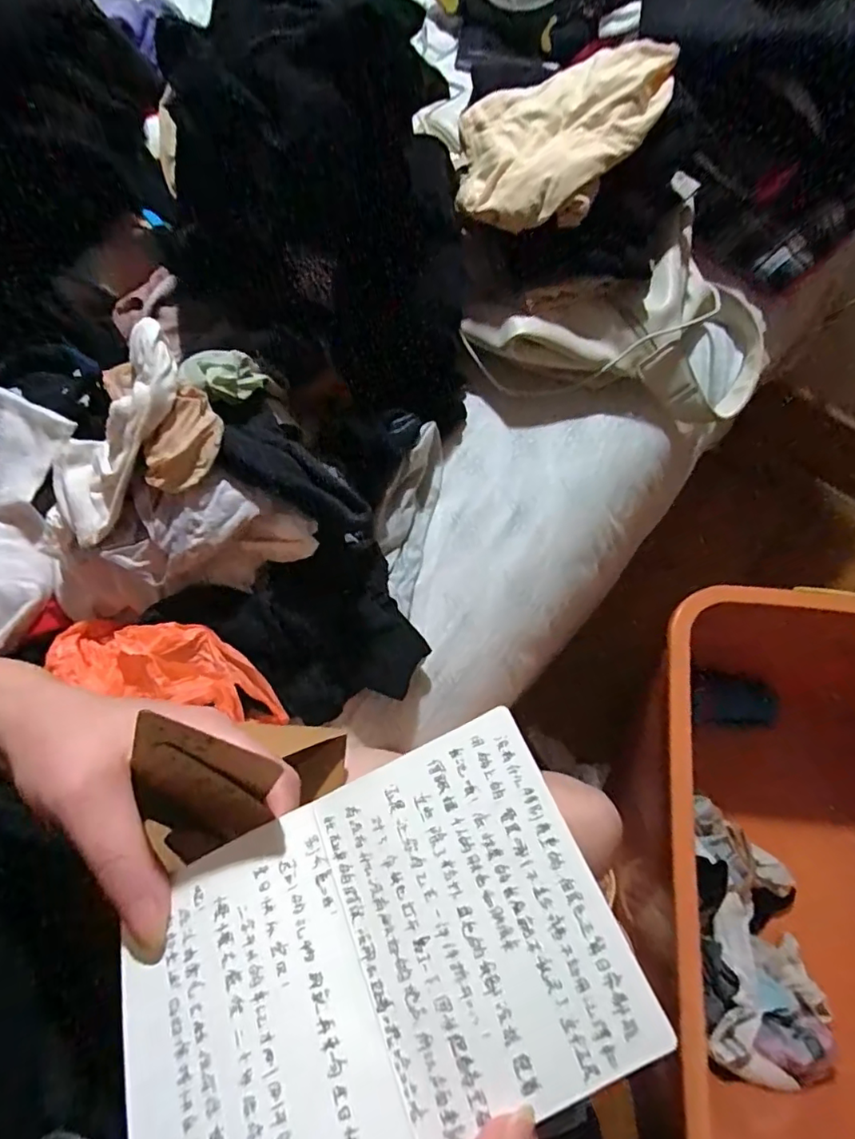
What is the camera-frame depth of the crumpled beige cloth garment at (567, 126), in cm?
47.4
